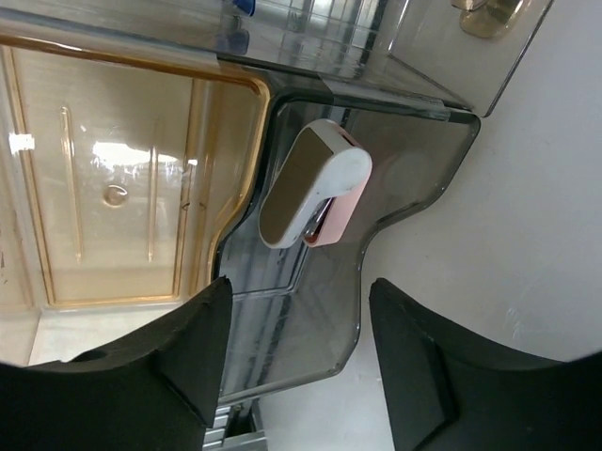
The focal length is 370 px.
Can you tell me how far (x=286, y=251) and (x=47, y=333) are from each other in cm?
13.2

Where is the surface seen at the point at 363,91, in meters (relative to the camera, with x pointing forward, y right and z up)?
(0.106, 0.016, 0.040)

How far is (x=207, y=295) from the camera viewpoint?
0.119 metres

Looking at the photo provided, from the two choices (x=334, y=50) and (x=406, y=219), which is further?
(x=406, y=219)

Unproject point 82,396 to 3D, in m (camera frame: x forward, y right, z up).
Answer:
(0.048, -0.030, -0.022)

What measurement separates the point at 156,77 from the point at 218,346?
102mm

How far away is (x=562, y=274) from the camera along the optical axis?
0.115m

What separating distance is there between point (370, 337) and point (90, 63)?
18.3cm

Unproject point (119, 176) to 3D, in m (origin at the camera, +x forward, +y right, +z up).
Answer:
(0.160, -0.082, 0.023)

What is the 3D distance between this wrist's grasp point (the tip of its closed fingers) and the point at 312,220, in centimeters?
4.0

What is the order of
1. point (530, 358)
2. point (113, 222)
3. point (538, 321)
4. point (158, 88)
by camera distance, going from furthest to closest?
1. point (113, 222)
2. point (158, 88)
3. point (538, 321)
4. point (530, 358)

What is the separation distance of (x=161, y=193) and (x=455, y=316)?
14.2 centimetres

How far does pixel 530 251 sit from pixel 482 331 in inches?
1.50

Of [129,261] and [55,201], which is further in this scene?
[129,261]

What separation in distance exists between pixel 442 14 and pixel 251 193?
104 millimetres

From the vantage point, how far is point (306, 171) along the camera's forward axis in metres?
0.163

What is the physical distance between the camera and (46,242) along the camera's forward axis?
0.168m

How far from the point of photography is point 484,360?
0.065 meters

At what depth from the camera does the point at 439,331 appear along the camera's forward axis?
8.9 centimetres

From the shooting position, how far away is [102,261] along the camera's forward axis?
0.606 feet

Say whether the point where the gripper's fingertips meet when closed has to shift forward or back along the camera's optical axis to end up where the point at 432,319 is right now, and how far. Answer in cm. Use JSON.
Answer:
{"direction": "back", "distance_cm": 5.2}

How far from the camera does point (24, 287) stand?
179mm

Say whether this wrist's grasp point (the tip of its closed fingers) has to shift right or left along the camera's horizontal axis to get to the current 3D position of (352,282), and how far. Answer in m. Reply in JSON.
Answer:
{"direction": "right", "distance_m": 0.026}

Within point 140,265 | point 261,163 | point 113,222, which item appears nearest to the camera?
point 261,163

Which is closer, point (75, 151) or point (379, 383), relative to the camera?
point (75, 151)

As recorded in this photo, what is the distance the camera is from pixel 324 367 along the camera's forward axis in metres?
0.206

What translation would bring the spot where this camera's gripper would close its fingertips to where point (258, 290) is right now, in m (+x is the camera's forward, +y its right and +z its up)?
(0.092, -0.029, -0.018)
